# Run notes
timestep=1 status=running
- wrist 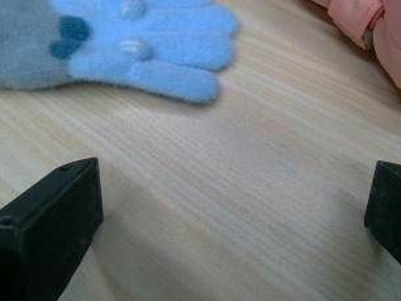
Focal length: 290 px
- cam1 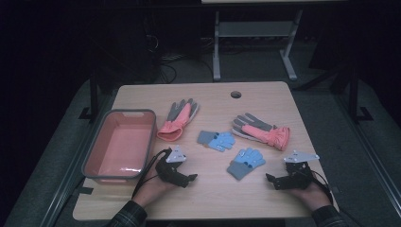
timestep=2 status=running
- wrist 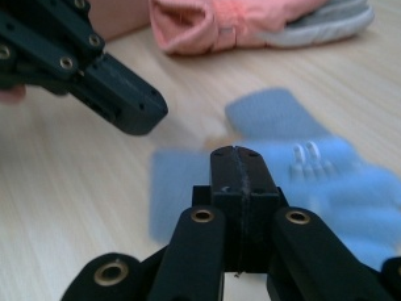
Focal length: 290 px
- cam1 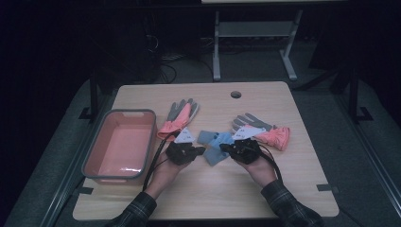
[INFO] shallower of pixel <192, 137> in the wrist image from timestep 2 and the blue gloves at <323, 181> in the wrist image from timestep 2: blue gloves at <323, 181> in the wrist image from timestep 2
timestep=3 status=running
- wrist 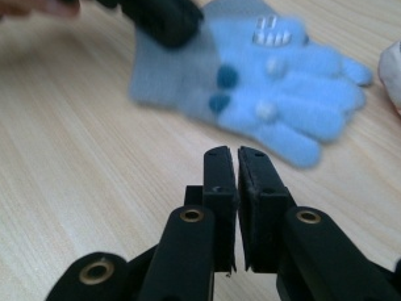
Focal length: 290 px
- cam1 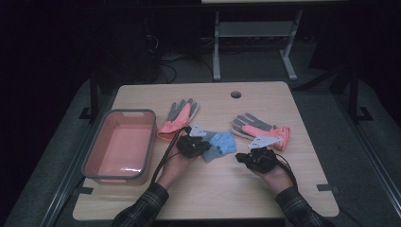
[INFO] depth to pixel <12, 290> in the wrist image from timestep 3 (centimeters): 14.0
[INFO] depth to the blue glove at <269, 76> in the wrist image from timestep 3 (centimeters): 17.1
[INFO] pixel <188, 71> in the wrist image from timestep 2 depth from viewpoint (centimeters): 26.3
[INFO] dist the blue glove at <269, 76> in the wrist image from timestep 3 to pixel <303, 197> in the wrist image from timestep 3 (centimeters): 7.4
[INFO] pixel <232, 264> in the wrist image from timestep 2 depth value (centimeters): 7.5
